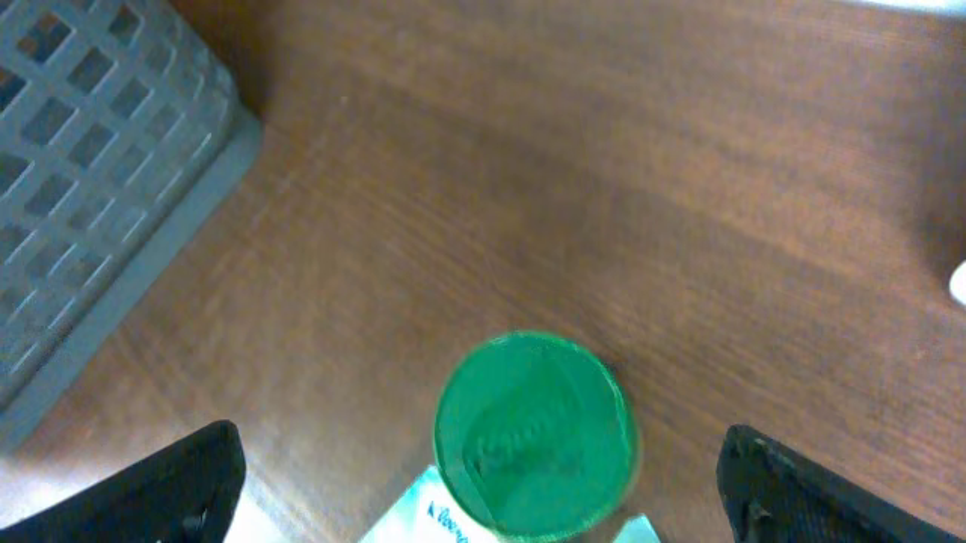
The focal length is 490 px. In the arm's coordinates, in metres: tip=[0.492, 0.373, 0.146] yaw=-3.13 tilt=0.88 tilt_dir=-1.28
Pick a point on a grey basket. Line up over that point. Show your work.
Grey basket: at (129, 133)
Going straight down, the gripper lands at: (546, 461)
Offset right in the picture ≈ -0.246 m
Offset up in the picture ≈ 0.185 m
Picture right, in the arm's axes = (cos(yaw), sin(yaw)) = (cos(-3.13), sin(-3.13)) = (-1.000, -0.012)
Picture up, in the arm's axes = (-sin(yaw), cos(yaw)) = (0.012, -1.000)
Move = offset right * picture right + offset up * picture up = -0.246 * (-1.000, -0.012) + 0.185 * (0.012, -1.000) = (0.248, -0.182) m
New position = tip + move = (0.492, 0.373) + (0.248, -0.182) = (0.740, 0.191) m
Length of the move = sqrt(0.248^2 + (-0.182)^2) = 0.308 m
Lined up before moving (within 0.02 m)? 0.308 >= 0.02, so no
